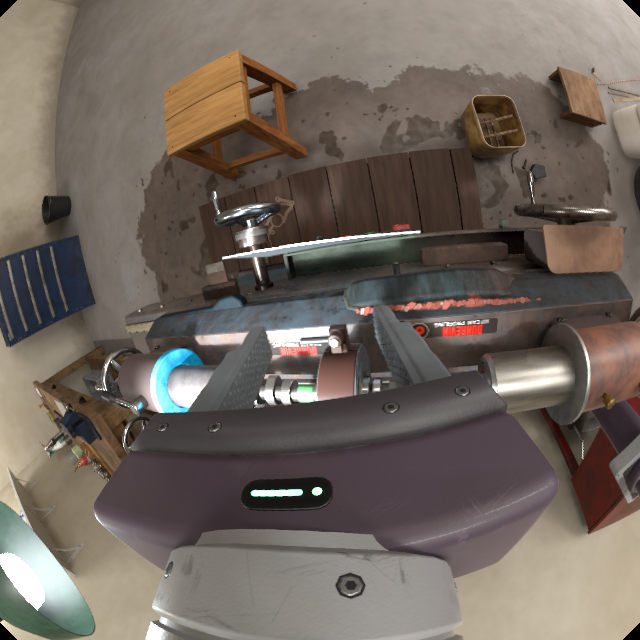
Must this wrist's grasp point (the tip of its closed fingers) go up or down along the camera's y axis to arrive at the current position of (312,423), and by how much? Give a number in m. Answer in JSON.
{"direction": "down", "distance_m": 0.019}

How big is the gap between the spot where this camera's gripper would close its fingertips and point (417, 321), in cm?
17.3

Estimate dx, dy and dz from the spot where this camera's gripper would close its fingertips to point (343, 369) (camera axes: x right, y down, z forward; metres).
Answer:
(0.022, 0.039, 0.066)

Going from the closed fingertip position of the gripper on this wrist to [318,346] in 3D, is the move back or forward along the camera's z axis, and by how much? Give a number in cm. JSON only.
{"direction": "forward", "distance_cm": 17.6}

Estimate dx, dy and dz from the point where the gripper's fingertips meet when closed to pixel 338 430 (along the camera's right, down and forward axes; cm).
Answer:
(0.4, 1.9, -12.4)

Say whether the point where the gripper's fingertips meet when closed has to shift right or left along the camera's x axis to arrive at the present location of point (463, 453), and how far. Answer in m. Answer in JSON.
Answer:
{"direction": "right", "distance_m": 0.029}

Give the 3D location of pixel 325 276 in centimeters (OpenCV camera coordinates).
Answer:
(1.2, -9.1, 55.0)

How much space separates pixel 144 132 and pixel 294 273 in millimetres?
1614

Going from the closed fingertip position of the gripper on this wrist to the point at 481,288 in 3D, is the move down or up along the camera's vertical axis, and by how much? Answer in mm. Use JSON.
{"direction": "up", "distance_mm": 49}

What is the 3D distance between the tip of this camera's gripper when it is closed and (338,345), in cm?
7.2

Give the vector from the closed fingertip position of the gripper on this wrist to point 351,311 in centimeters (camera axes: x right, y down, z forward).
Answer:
(4.1, -2.0, 16.4)

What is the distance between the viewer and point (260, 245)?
0.531 m

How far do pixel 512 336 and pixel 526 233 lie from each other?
234 mm

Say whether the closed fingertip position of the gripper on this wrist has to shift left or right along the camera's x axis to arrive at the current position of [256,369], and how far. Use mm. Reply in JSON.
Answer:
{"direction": "left", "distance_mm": 38}

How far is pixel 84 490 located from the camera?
1.000 m

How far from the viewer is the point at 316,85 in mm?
866

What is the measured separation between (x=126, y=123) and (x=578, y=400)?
93.32 inches

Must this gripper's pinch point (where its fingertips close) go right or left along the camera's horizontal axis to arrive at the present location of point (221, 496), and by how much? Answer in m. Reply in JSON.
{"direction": "left", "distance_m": 0.021}

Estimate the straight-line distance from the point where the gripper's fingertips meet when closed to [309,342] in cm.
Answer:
8.1

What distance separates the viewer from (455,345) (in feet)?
1.015
